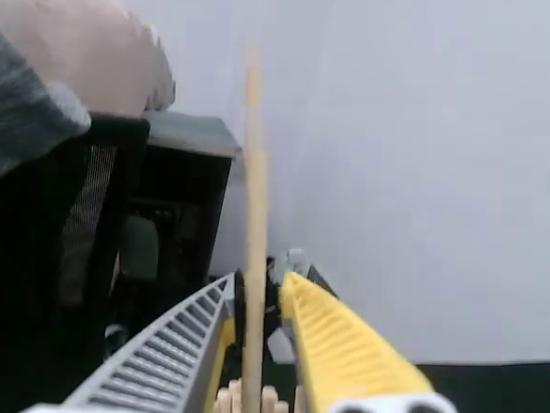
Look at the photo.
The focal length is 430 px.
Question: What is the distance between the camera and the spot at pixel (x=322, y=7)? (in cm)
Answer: Approximately 141.2 cm

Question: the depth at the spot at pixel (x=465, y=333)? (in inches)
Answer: Approximately 33.2 in

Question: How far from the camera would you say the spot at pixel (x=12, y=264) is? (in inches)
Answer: Approximately 19.3 in

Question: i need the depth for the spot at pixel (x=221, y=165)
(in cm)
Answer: Approximately 147.1 cm

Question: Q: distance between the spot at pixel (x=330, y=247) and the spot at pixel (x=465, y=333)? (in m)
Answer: Approximately 0.519 m

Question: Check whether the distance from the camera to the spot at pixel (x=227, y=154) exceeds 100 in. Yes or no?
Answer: No

